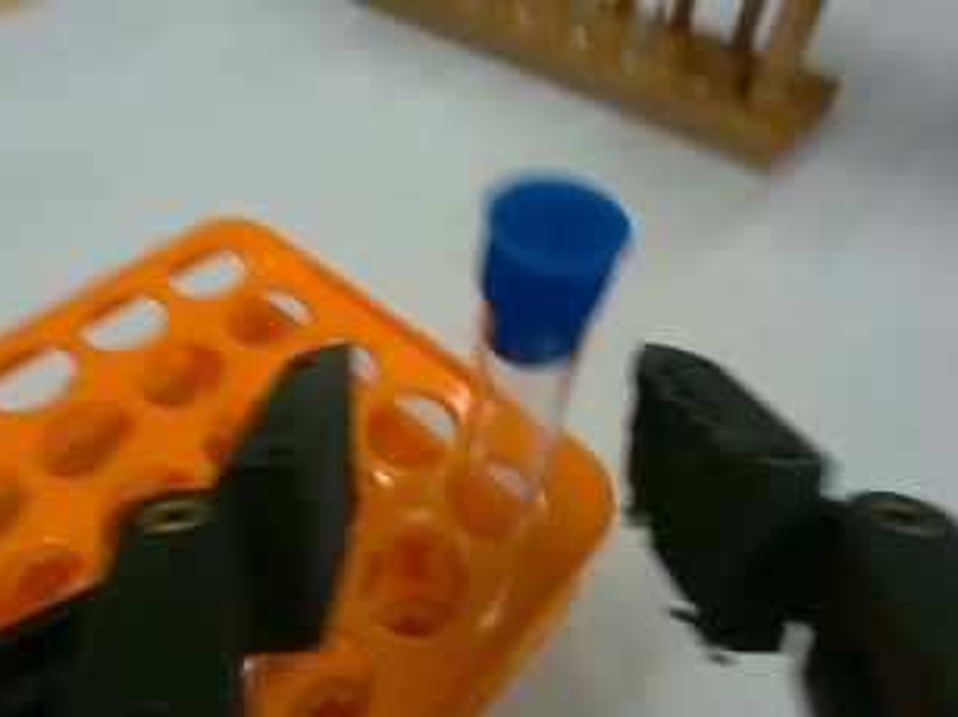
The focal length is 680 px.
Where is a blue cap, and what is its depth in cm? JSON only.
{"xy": [558, 226], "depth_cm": 7.5}
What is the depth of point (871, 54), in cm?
33.8
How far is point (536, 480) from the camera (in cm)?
11.1
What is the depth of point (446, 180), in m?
0.27
